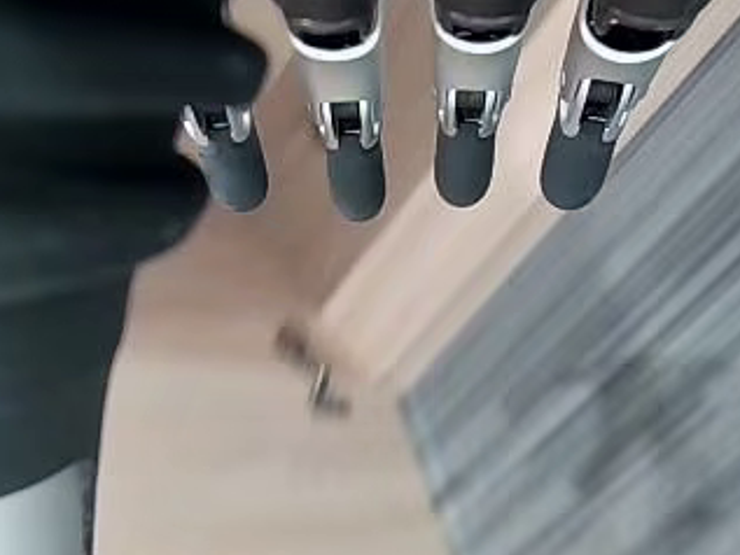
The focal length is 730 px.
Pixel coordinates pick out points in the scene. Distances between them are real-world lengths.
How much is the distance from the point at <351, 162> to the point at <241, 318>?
about 463 mm
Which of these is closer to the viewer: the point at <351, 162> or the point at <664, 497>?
the point at <351, 162>
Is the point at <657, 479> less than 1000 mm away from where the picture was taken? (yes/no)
yes
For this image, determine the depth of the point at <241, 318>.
about 609 mm
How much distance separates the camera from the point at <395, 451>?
about 684 mm
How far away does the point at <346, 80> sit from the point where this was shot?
about 133 mm
